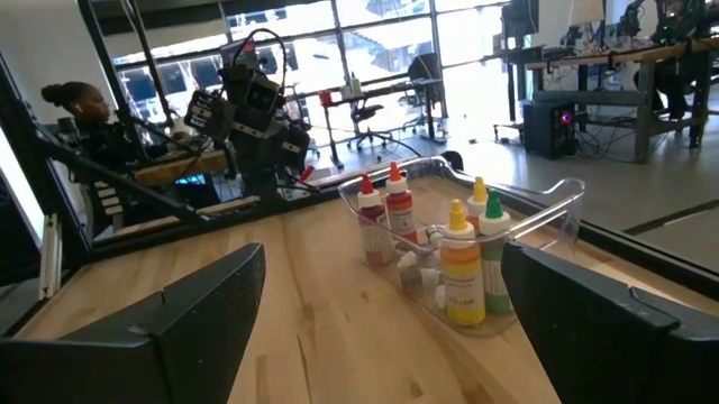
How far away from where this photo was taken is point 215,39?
4212 millimetres

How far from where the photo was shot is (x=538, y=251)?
0.097 meters

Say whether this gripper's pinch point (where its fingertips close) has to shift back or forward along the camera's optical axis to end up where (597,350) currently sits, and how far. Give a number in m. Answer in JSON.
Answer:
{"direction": "back", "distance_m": 0.036}

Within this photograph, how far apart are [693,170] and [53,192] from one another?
3586 millimetres

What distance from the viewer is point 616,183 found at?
8.747ft

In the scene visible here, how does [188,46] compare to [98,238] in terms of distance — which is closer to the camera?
[98,238]

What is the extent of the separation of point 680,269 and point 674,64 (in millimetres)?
3718

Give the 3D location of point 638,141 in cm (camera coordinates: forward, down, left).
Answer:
(293.5, -48.3, -227.7)

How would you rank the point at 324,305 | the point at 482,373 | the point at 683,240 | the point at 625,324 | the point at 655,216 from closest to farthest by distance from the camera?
1. the point at 625,324
2. the point at 482,373
3. the point at 324,305
4. the point at 683,240
5. the point at 655,216

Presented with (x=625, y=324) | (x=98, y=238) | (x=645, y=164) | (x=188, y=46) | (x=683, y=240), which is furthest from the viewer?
(x=188, y=46)

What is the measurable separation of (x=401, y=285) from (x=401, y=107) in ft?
15.377

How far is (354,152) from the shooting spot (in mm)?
4855

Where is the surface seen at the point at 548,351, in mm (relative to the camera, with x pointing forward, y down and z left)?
(88, 36, -46)

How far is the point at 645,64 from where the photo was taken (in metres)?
2.917

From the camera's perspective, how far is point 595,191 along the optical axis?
2.586m

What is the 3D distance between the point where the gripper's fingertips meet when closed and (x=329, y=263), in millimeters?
414

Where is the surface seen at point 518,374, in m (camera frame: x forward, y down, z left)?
(0.287, 0.136, -0.127)

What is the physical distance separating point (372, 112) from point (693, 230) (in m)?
3.526

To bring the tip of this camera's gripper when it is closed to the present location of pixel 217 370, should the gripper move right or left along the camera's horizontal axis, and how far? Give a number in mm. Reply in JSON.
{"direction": "left", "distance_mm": 40}

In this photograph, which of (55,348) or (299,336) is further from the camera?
(299,336)

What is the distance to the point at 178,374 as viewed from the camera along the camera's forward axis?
2.48 inches

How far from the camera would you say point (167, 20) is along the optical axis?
4066mm

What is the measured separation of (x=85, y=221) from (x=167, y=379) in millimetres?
828

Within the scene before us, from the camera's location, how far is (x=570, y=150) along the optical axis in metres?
3.383

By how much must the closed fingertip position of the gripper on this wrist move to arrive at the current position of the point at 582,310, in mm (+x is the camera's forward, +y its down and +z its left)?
(-33, 4, -37)

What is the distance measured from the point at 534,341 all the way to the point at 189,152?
1.843 m

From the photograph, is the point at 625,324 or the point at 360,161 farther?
the point at 360,161
